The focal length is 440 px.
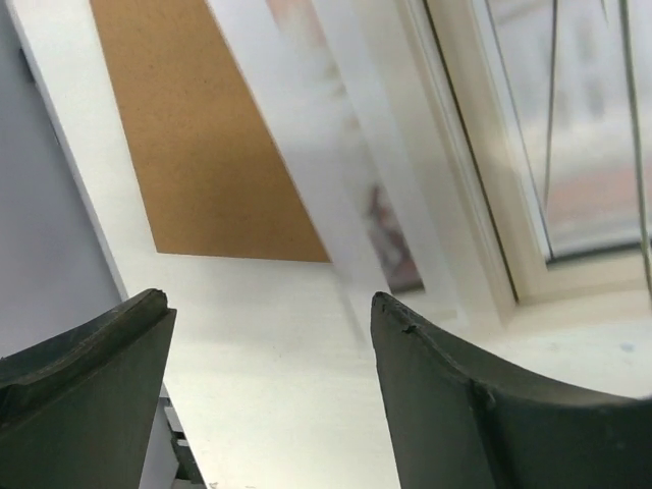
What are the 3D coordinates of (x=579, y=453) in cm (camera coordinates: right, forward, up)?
(2.8, 5.1, -2.3)

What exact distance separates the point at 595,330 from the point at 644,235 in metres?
0.038

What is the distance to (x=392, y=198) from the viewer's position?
15.2 centimetres

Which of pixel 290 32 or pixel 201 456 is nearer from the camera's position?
pixel 290 32

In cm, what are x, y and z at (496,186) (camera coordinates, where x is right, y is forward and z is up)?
(5.3, 14.5, 1.8)

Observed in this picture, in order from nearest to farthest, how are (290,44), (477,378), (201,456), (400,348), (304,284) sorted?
1. (477,378)
2. (400,348)
3. (290,44)
4. (304,284)
5. (201,456)

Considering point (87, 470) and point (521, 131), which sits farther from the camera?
point (521, 131)

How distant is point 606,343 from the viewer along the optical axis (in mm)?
167

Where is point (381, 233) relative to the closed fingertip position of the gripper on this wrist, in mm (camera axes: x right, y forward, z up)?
(39, 11, 22)

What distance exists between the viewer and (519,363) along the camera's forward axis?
17.7 cm

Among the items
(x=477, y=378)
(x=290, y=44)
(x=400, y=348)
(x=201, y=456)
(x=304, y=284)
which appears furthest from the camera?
(x=201, y=456)

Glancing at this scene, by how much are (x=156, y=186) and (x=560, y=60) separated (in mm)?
137

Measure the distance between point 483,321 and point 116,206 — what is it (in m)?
0.150

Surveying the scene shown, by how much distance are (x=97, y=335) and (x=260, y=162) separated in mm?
81

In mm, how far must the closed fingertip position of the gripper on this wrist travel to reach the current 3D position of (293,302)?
34

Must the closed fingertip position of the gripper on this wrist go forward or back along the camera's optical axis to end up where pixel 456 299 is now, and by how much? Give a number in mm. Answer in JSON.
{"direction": "forward", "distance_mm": 19}

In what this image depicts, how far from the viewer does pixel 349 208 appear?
0.513 feet

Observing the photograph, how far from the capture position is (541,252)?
15.3 cm

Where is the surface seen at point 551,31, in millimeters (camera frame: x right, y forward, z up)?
(59, 123, 56)

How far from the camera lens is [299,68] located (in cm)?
13.6

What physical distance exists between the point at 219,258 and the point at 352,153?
0.069 meters

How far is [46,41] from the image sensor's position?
143mm

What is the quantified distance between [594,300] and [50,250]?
0.769 feet

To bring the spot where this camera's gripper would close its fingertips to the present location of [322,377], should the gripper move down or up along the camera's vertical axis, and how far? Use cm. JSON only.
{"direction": "down", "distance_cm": 4.1}

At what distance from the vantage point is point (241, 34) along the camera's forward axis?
134mm

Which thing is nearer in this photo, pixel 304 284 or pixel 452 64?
pixel 452 64

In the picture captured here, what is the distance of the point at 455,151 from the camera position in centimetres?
14.1
